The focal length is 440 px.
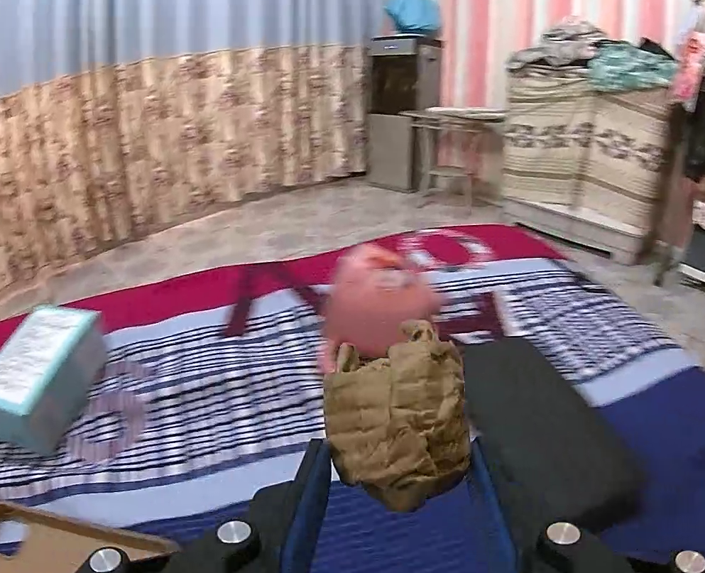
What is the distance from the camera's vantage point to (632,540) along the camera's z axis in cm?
16.7

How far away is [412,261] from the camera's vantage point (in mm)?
428

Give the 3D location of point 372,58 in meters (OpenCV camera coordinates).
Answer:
(0.097, -1.531, 2.658)

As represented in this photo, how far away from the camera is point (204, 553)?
0.206 feet

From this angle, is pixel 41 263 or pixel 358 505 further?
pixel 41 263

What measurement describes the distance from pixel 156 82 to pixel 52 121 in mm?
584

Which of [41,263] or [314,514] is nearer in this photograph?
[314,514]

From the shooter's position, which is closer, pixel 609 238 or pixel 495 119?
pixel 609 238

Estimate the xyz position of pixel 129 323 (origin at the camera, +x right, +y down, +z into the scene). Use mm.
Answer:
(-200, 27, 357)

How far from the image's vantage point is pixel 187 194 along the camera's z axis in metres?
2.367

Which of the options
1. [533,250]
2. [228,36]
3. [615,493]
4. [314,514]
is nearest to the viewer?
[314,514]

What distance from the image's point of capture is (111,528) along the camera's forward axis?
0.613 feet

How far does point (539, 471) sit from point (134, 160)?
7.791ft

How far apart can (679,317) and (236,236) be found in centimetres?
202.3

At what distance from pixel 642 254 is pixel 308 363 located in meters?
2.093

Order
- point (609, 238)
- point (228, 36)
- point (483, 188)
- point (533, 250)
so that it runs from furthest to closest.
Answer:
1. point (483, 188)
2. point (228, 36)
3. point (609, 238)
4. point (533, 250)

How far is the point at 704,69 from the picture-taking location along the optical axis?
3.819 feet

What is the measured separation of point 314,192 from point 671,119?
2.090m

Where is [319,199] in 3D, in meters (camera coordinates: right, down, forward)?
(-0.203, -0.530, 2.650)

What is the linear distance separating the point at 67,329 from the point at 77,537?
15.6 centimetres

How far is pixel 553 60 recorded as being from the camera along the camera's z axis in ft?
5.387

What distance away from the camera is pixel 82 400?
10.90 inches

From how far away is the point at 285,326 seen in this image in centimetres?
35.4
